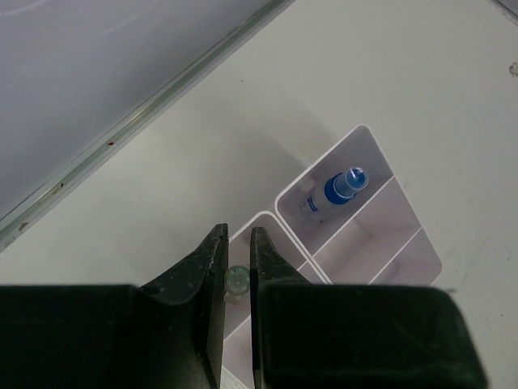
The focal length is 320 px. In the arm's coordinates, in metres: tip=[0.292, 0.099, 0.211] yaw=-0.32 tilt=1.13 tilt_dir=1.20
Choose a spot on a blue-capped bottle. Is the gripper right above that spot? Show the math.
Blue-capped bottle: pixel (340, 190)
Going straight down, the gripper lands at: (228, 256)
Error right in the picture ≈ 0.078 m
Error up in the picture ≈ 0.043 m
Picture right, in the arm's axes = (cos(yaw), sin(yaw)) = (cos(-0.32), sin(-0.32)) = (0.949, -0.315)
Picture up, in the arm's axes = (-sin(yaw), cos(yaw)) = (0.315, 0.949)
Move = error right × picture right + error up × picture up = 0.078 × (0.949, -0.315) + 0.043 × (0.315, 0.949) = (0.088, 0.016) m
Goal = tip + move = (0.292, 0.099) + (0.088, 0.016) = (0.380, 0.115) m
Distance to move = √(0.088² + 0.016²) = 0.089 m
Lined up (within 0.02 m)? 0.089 ≥ 0.02, so no
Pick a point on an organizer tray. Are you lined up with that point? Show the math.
Organizer tray: pixel (368, 134)
Going straight down, the gripper lands at: (228, 256)
Error right in the picture ≈ 0.098 m
Error up in the picture ≈ 0.083 m
Picture right, in the arm's axes = (cos(yaw), sin(yaw)) = (cos(-0.32), sin(-0.32)) = (0.949, -0.315)
Picture up, in the arm's axes = (-sin(yaw), cos(yaw)) = (0.315, 0.949)
Move = error right × picture right + error up × picture up = 0.098 × (0.949, -0.315) + 0.083 × (0.315, 0.949) = (0.119, 0.048) m
Goal = tip + move = (0.292, 0.099) + (0.119, 0.048) = (0.411, 0.147) m
Distance to move = √(0.119² + 0.048²) = 0.128 m
Lined up (within 0.02 m)? 0.128 ≥ 0.02, so no
